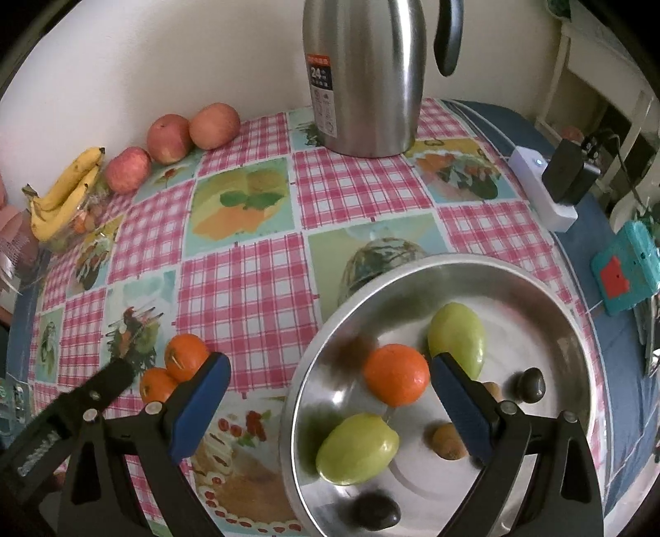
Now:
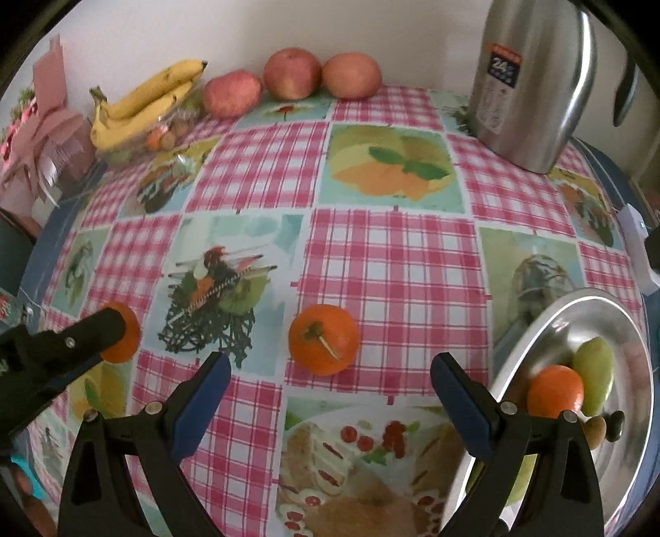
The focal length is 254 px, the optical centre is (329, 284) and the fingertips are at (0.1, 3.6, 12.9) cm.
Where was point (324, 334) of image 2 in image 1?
[175, 355]
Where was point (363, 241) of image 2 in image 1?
[213, 279]
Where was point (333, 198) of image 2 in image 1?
[194, 250]
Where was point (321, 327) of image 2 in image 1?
[174, 350]
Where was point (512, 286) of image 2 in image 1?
[343, 279]
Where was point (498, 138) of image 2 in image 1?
[338, 140]
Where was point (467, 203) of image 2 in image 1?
[298, 217]
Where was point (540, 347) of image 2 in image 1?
[370, 330]
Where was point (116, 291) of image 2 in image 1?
[77, 356]
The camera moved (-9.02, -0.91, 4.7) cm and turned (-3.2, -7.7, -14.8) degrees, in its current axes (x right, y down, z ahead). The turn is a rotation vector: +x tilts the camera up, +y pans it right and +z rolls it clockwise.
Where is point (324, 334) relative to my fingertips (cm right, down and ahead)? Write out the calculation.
In image 1: (175, 355)
Lens distortion: too large to triangulate
Depth by eye ~ 11.5 cm
Right of the camera = (x - centre x) * depth / focal length = (324 - 329) * 11.5 / 254 = -0.2 cm
Down from the camera = (y - centre y) * depth / focal length = (334 - 284) * 11.5 / 254 = 2.3 cm
From the fingertips = (right, down, depth) - fingertips = (-0.2, 2.3, 11.5) - (0.1, 3.6, 12.9) = (-0.3, -1.3, -1.4) cm
Between the fingers? maybe
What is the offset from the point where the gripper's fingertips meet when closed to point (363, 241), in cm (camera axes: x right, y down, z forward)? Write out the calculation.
In image 1: (213, 279)
Lens distortion: too large to triangulate
Depth by eye ~ 16.8 cm
Right of the camera = (x - centre x) * depth / focal length = (363 - 329) * 16.8 / 254 = 2.2 cm
Down from the camera = (y - centre y) * depth / focal length = (241 - 284) * 16.8 / 254 = -2.8 cm
From the fingertips = (right, down, depth) - fingertips = (2.2, -2.8, 16.8) - (0.1, 3.6, 12.9) = (2.1, -6.4, 3.9) cm
Between the fingers? no
